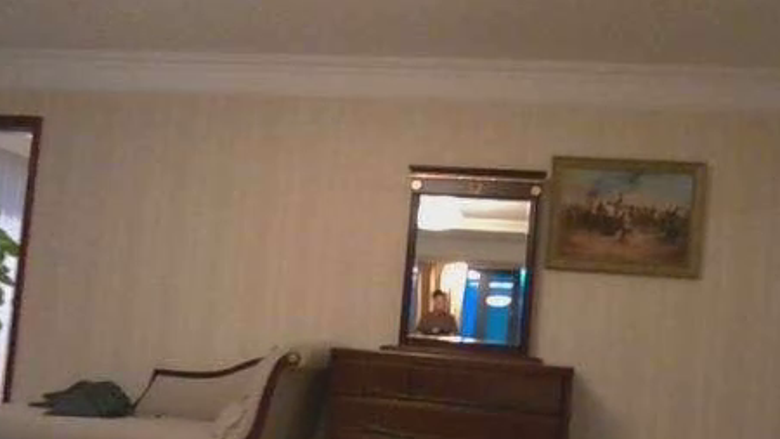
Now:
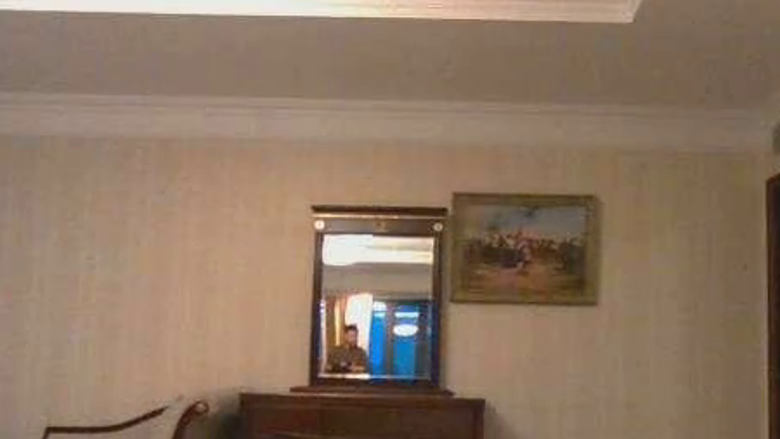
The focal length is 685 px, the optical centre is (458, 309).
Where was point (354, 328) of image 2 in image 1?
[447, 294]
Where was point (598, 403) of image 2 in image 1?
[695, 381]
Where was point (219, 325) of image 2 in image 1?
[315, 281]
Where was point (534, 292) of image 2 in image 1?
[632, 262]
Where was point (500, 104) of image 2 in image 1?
[606, 64]
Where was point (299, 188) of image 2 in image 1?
[397, 148]
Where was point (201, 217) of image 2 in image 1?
[302, 175]
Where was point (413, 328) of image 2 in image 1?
[506, 299]
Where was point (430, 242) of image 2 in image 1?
[527, 206]
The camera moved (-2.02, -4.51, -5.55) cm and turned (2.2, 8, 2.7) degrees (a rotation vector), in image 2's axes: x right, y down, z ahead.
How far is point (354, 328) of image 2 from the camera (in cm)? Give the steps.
Match in image 1: (447, 294)
Lens distortion: small
With the camera's turn undone = (447, 294) rotated by (-2.2, -8, -2.7) degrees = (350, 323)
Disparity in y = 323 - 328 = -5 px, too small to triangulate
Estimated depth ≈ 356.2 cm
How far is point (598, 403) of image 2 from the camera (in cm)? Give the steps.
Match in image 1: (695, 381)
Lens distortion: small
With the camera's turn undone = (695, 381) rotated by (-2.2, -8, -2.7) degrees = (597, 396)
Disparity in y = 396 - 403 = -7 px, too small to triangulate
Estimated depth ≈ 356.9 cm
